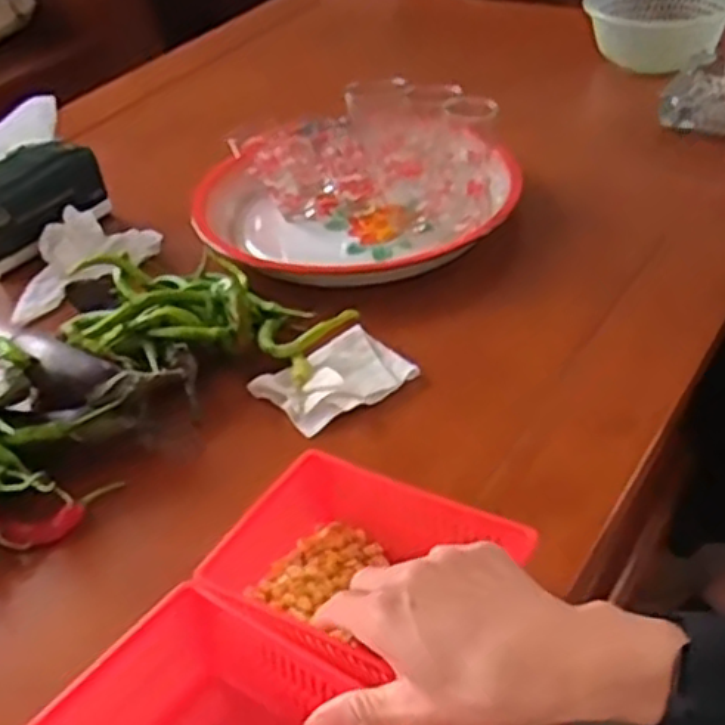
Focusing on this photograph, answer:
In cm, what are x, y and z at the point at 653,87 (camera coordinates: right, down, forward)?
(35.9, -33.6, 111.5)

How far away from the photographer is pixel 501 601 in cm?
37.3

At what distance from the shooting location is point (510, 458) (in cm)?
60.5

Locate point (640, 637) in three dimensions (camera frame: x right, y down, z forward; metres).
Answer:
(0.113, 0.112, 0.348)

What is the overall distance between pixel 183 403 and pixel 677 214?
533 mm

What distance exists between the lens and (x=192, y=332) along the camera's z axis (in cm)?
69.5

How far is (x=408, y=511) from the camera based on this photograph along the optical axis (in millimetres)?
515

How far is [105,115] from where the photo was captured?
126.2 cm

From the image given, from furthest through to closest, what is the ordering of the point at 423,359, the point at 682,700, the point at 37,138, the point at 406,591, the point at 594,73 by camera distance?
the point at 594,73
the point at 37,138
the point at 423,359
the point at 406,591
the point at 682,700

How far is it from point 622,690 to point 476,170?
0.59 metres

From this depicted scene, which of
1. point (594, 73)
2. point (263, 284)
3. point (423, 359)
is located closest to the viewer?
point (423, 359)

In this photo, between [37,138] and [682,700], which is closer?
[682,700]

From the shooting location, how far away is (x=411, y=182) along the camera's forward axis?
0.88 m

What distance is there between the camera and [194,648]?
48.6 centimetres

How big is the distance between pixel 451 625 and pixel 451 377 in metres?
0.34

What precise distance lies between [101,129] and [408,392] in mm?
777

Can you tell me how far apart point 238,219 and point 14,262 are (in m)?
0.22

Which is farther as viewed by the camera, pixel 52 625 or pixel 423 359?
pixel 423 359

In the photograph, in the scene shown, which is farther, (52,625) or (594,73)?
(594,73)

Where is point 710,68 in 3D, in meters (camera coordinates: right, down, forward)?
(0.406, -0.339, 1.051)

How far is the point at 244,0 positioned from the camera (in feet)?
8.32

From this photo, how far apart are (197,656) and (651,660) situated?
0.844 ft

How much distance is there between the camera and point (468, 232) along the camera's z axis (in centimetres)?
81.7
